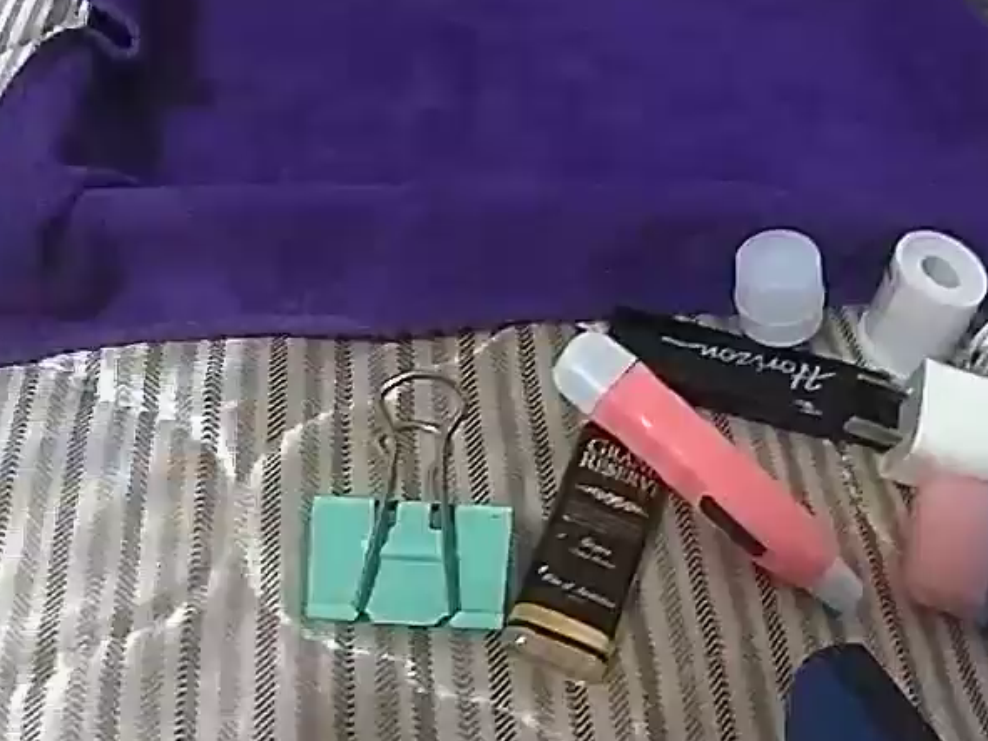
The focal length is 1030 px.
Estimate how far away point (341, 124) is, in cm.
31.2
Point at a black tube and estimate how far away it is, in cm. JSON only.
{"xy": [761, 368], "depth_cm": 24.4}
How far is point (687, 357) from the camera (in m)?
0.25
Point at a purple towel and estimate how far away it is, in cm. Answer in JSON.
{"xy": [510, 101], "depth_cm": 32.4}
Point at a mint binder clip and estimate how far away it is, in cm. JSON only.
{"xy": [413, 556], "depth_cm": 20.9}
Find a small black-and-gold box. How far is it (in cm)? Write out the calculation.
Pixel: (594, 552)
Opposite edges: (540, 535), (637, 576)
Size in pixels = sqrt((637 - 540)^2 + (576 - 535)^2) = 105 px
Real size ≈ 2.3 cm
Distance from the camera = focal length * real size / size in pixels = 1030 * 2.3 / 105 = 22.6 cm
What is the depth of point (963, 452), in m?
0.21
